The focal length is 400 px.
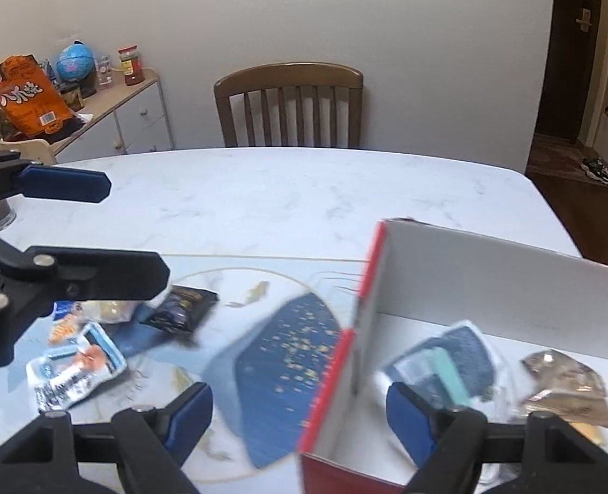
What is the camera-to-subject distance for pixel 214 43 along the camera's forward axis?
1163 millimetres

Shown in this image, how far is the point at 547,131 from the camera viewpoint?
2.590 meters

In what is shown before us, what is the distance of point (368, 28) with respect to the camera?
1082 millimetres

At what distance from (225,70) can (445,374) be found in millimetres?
1225

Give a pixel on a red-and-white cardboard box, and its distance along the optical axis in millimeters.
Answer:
[514,279], 311 millimeters

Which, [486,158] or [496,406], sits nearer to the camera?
[496,406]

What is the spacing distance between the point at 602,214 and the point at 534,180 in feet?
1.577

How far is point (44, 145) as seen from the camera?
76.0cm

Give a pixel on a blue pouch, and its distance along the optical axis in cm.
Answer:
(465, 353), 28.3 cm

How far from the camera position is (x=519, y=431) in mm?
80

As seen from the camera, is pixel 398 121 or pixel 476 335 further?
pixel 398 121

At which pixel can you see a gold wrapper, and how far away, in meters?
[562,387], 0.251 meters

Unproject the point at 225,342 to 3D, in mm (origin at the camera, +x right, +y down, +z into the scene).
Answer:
(-76, 91, 371)

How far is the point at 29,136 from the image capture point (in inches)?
31.02

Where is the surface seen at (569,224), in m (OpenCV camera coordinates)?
(1.409, -0.162, 1.784)

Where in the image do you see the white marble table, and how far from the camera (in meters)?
(288, 194), 0.576 meters

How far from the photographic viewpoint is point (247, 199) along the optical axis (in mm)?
575

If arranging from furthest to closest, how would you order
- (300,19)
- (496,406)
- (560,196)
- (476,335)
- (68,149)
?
(560,196) → (300,19) → (68,149) → (476,335) → (496,406)

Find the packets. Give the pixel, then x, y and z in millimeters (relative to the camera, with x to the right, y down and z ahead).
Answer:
(184, 309), at (-115, 58, 366)

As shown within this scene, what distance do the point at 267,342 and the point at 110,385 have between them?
161 millimetres

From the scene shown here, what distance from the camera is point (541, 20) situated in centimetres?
94.0

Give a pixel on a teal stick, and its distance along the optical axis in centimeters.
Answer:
(446, 375), 26.8 centimeters

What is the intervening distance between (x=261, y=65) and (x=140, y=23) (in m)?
0.472
